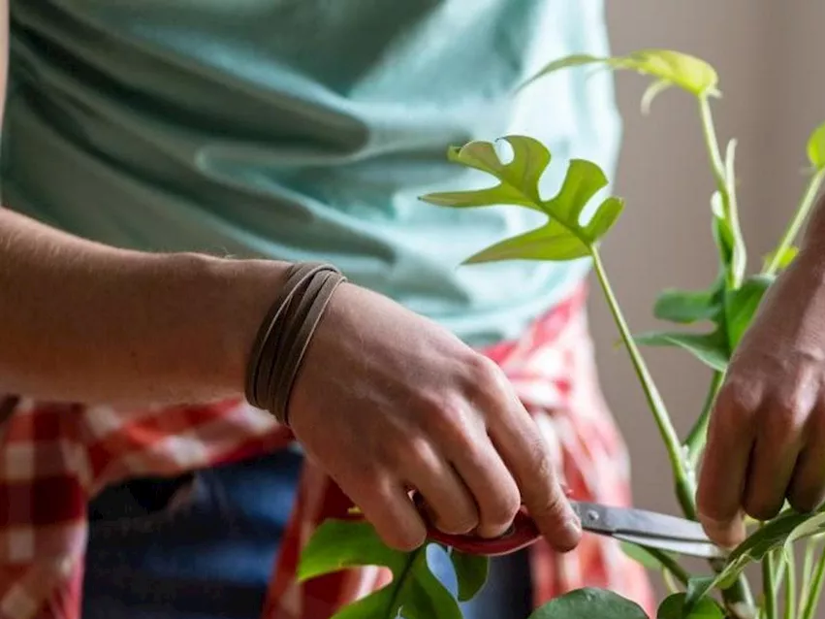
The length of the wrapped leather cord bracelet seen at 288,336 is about 0.066 m.
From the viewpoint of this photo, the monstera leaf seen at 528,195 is 0.894 m away.
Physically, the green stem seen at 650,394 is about 0.133 m in length.
